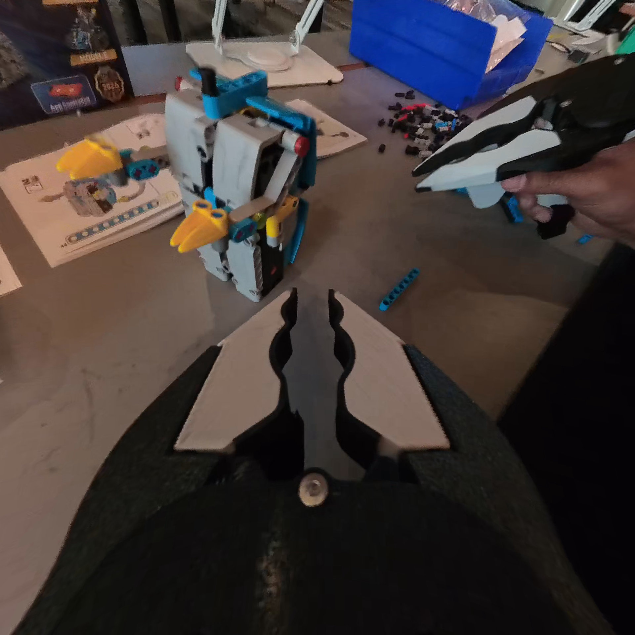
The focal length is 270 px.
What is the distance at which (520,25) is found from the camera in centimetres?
41.2

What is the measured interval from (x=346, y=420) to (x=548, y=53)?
126.2cm

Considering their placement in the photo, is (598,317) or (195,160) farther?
(598,317)

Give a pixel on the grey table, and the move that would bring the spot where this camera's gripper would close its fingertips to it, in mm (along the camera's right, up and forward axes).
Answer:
(120, 343), offset (-129, -32, 22)

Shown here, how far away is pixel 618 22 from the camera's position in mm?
1721

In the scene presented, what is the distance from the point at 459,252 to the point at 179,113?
25.4cm

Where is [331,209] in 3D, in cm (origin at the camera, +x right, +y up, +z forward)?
(1.4, 11.1, 27.5)

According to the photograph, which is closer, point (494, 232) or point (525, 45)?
point (494, 232)

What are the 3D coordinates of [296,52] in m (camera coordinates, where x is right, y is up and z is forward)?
(-0.037, 0.466, 0.469)

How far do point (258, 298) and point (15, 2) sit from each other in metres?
0.33

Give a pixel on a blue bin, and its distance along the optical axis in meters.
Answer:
(446, 48), 0.412 meters

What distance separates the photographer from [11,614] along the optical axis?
0.362 ft

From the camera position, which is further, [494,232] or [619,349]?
[494,232]

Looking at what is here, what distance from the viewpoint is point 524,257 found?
278mm

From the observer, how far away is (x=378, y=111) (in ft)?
1.36

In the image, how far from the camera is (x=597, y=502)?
5.66 inches

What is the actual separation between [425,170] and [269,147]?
0.19 m

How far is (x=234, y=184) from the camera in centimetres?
13.0

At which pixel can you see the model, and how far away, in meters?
(228, 159), 0.124 meters

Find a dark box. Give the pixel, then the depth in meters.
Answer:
(58, 55), 0.261 meters

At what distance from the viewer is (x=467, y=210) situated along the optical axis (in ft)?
1.01
